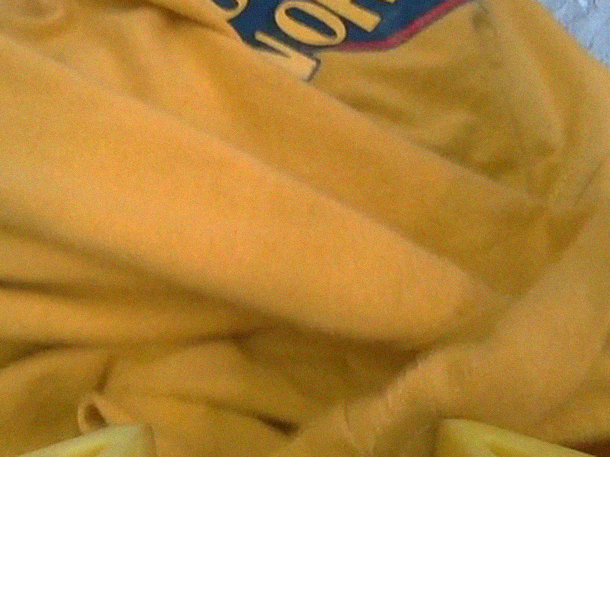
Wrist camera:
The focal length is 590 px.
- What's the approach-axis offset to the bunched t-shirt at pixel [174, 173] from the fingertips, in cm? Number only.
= 3.3
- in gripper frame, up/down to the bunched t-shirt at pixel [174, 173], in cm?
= up 3.5
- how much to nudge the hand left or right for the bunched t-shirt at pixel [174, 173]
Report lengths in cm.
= left 2.2
